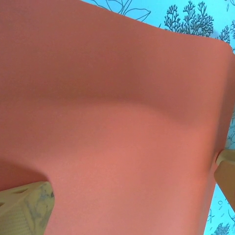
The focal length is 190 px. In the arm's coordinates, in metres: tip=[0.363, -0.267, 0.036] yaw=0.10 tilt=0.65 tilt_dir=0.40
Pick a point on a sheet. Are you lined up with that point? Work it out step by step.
Sheet: at (106, 108)
Where the gripper would land, going straight down: (115, 167)
Gap right in the image ~ -0.003 m
Gap up in the image ~ 0.037 m
Image right, in the arm's axes = (cos(yaw), sin(yaw)) = (cos(0.10), sin(0.10)) = (0.995, 0.100)
Image up, in the arm's axes = (-sin(yaw), cos(yaw)) = (-0.100, 0.995)
Move = gap right * image right + gap up * image up = -0.003 * (0.995, 0.100) + 0.037 * (-0.100, 0.995) = (-0.007, 0.037) m
Target = tip + move = (0.363, -0.267) + (-0.007, 0.037) = (0.356, -0.230) m
Distance to move = sqrt((-0.007)**2 + 0.037**2) = 0.038 m
Lined up (within 0.02 m)? 0.038 >= 0.02, so no
